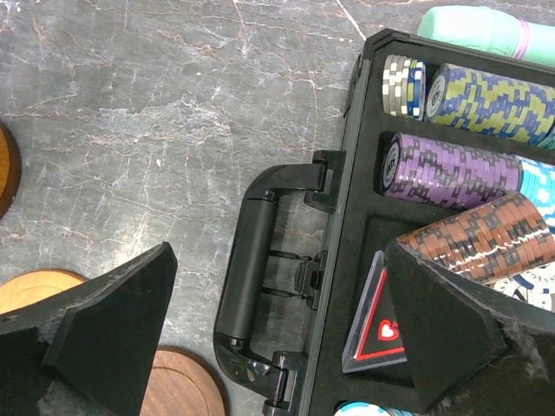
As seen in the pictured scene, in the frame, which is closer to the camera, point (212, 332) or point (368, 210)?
point (368, 210)

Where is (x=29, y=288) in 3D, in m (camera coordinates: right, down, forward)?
(-0.162, 0.053, 0.246)

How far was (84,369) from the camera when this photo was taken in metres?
0.082

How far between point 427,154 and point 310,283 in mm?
98

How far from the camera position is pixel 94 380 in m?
0.086

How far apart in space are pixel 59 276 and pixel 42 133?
10.5 centimetres

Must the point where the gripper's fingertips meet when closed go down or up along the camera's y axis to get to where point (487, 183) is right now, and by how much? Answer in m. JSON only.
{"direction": "up", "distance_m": 0.031}

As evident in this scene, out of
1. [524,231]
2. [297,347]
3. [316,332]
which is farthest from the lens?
[297,347]

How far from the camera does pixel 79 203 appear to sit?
264 mm

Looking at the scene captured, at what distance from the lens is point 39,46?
284 mm

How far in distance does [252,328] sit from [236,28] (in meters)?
0.224

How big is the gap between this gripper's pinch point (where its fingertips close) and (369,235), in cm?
8.7

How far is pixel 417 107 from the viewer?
0.224 meters

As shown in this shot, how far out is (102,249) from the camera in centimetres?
25.9

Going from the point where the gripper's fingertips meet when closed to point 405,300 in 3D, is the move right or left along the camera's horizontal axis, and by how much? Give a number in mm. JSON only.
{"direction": "right", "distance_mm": 42}

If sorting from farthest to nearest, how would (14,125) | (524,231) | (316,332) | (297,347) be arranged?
1. (14,125)
2. (297,347)
3. (316,332)
4. (524,231)

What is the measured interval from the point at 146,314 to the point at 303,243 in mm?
157

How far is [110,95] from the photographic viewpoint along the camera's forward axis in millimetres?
279

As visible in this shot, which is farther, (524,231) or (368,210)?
(368,210)

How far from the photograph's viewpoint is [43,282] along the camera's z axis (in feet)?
0.810

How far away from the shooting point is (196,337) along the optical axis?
25.1 centimetres

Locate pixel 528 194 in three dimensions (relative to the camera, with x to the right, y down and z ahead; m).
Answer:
(0.140, -0.007, 0.205)

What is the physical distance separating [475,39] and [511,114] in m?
0.069

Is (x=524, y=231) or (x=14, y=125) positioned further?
(x=14, y=125)

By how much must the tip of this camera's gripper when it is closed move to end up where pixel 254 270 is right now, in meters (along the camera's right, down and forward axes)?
(-0.015, 0.022, 0.088)

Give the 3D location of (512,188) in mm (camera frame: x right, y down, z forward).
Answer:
(131, -11, 205)

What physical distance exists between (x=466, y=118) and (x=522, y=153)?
1.68 inches
